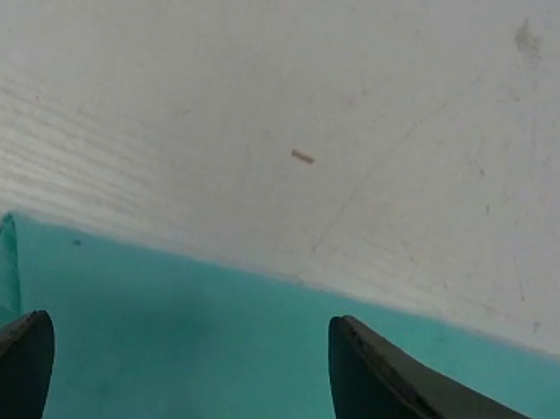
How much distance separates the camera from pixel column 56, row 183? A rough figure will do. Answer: Around 22 centimeters.
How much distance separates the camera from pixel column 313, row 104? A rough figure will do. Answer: Around 26 centimeters.
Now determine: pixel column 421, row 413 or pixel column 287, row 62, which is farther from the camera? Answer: Pixel column 287, row 62.
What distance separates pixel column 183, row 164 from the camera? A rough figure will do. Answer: Around 24 centimeters.
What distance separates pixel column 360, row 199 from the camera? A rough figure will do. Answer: Around 27 centimeters.
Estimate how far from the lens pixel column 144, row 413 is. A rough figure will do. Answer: Around 23 centimeters.
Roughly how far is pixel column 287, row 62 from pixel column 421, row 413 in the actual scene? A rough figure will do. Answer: Around 19 centimeters.
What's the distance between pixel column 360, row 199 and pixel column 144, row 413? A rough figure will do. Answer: Around 13 centimeters.
